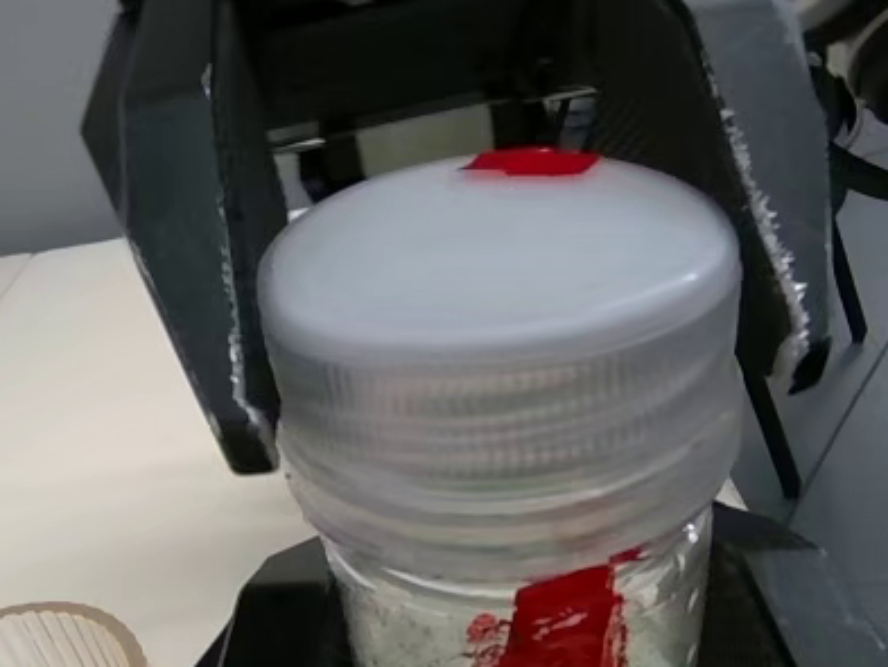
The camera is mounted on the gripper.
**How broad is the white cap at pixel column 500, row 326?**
~3.2 centimeters

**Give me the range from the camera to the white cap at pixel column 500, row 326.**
~5.5 centimeters

